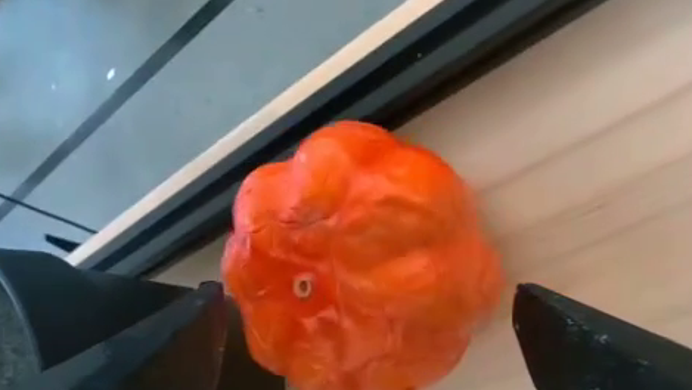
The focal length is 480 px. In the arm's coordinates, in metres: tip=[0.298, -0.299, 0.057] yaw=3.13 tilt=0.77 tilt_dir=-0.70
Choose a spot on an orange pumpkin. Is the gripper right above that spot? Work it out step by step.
Orange pumpkin: at (362, 275)
Where the gripper would land: (382, 299)
Error right in the picture ≈ -0.005 m
Error up in the picture ≈ 0.006 m
Picture right, in the arm's axes = (cos(yaw), sin(yaw)) = (cos(3.13), sin(3.13)) = (-1.000, 0.012)
Picture up, in the arm's axes = (-sin(yaw), cos(yaw)) = (-0.012, -1.000)
Move = error right × picture right + error up × picture up = -0.005 × (-1.000, 0.012) + 0.006 × (-0.012, -1.000) = (0.005, -0.006) m
Target = tip + move = (0.298, -0.299) + (0.005, -0.006) = (0.303, -0.305) m
Length of the move = √(0.005² + (-0.006)²) = 0.008 m
Lined up (within 0.02 m)? 0.008 < 0.02, so yes
